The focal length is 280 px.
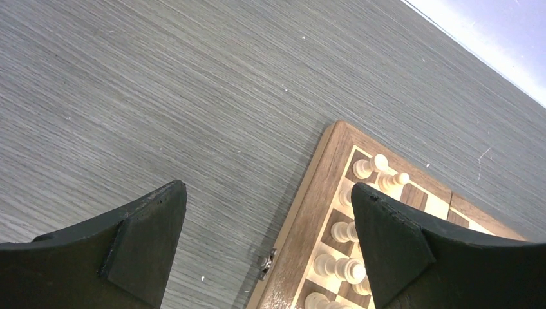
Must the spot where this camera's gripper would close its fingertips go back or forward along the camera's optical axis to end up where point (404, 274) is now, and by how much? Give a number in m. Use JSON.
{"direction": "back", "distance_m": 0.059}

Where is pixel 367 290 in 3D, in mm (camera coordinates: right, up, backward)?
(75, -105, -218)

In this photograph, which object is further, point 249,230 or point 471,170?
point 471,170

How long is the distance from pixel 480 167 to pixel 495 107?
0.340 ft

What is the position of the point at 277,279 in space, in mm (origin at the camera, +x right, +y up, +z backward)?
(3, -91, -206)

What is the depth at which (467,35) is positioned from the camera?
15.70 inches

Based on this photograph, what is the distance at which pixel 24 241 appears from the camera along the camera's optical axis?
0.599ft

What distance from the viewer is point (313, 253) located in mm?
219

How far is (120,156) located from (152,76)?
0.07 metres

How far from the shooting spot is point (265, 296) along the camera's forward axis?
7.92 inches

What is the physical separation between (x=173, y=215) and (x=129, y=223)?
4.0 cm

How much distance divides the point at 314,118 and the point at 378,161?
83mm

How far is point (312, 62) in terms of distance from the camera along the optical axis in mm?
299

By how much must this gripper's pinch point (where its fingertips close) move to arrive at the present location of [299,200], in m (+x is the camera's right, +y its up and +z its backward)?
(0.025, -0.019, -0.087)

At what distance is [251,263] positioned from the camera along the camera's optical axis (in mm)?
226

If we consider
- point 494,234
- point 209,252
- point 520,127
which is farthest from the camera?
point 520,127

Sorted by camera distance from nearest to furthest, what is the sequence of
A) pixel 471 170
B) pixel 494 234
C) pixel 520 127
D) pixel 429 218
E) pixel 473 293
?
pixel 473 293 → pixel 429 218 → pixel 494 234 → pixel 471 170 → pixel 520 127

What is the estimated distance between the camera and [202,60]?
0.845 ft

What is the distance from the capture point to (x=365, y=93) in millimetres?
312

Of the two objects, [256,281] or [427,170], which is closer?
[256,281]

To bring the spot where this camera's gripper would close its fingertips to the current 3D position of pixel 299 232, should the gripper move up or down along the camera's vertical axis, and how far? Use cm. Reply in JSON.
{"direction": "down", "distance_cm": 4.3}

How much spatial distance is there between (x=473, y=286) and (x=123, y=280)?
0.10 metres

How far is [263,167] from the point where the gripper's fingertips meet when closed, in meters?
0.10

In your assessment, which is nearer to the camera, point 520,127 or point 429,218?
point 429,218

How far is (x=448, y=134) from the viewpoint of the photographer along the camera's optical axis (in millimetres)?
339

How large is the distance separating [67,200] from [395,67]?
35.7cm

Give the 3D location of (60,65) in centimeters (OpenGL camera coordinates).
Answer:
(-16.7, 7.1, -21.7)
